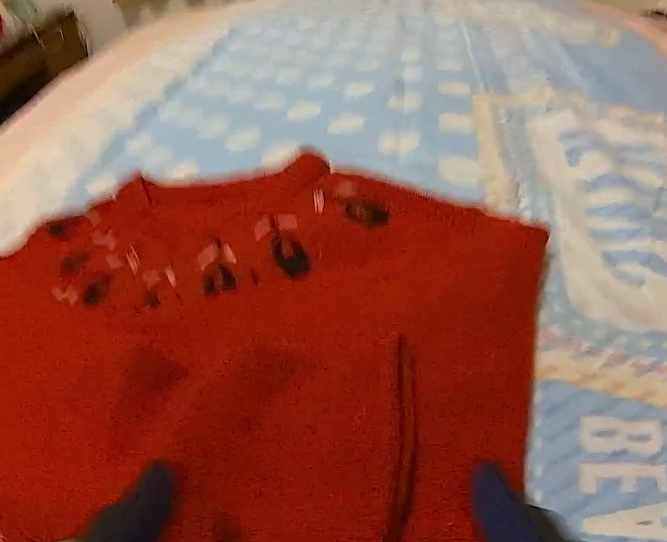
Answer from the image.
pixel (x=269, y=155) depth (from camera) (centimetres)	31.6
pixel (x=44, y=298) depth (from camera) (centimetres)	24.6
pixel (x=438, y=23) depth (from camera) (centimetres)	54.1
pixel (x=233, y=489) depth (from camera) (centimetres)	13.4
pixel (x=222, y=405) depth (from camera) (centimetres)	15.7
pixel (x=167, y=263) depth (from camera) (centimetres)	24.6
